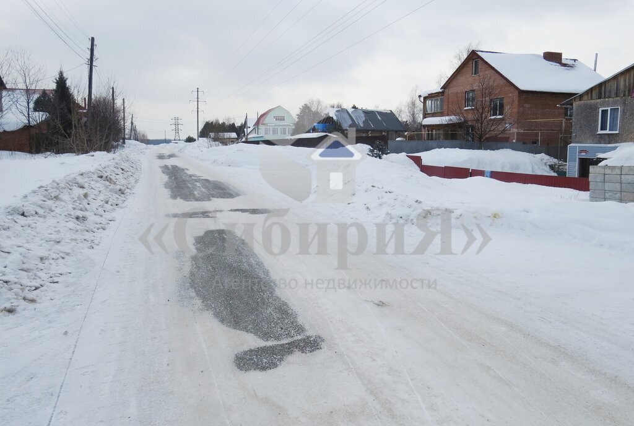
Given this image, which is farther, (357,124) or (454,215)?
(357,124)

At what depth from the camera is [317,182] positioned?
52.1ft

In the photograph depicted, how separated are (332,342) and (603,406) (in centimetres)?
223

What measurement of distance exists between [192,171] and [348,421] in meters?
22.6

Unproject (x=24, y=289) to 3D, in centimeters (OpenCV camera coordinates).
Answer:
(-355, 93, 490)

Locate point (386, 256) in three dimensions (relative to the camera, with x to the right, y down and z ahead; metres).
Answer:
(1.20, 0.75, 7.04)

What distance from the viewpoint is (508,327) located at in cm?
434

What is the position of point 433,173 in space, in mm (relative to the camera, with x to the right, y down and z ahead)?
(6499, -2189, 22500)

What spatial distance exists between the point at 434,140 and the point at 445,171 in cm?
1363

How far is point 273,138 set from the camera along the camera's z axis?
75.8 meters

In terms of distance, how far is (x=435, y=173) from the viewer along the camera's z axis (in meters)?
22.3

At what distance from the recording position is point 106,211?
1058 centimetres

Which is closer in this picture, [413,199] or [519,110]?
[413,199]

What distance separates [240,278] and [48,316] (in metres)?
2.32

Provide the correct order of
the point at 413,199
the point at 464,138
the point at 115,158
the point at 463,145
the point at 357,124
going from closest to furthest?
the point at 413,199 < the point at 115,158 < the point at 463,145 < the point at 464,138 < the point at 357,124

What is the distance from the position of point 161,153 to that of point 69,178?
150 feet

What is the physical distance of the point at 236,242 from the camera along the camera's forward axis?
303 inches

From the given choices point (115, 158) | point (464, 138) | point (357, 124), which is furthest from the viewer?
point (357, 124)

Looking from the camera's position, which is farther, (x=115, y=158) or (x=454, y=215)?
(x=115, y=158)

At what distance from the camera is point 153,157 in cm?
4253

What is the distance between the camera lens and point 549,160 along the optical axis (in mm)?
31234

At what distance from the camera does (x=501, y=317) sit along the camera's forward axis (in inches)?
180

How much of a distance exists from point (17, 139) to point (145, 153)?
2023cm
